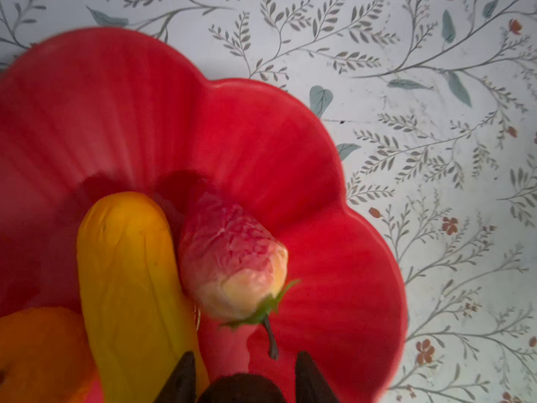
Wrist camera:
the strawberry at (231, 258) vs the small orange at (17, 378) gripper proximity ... The strawberry
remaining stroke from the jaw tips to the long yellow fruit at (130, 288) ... 0.012 m
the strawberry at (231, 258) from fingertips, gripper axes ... Left by 0.005 m, up by 0.035 m and forward by 0.015 m
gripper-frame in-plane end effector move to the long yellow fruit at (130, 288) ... Left by 0.043 m and up by 0.023 m
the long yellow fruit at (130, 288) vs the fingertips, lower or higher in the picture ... Higher
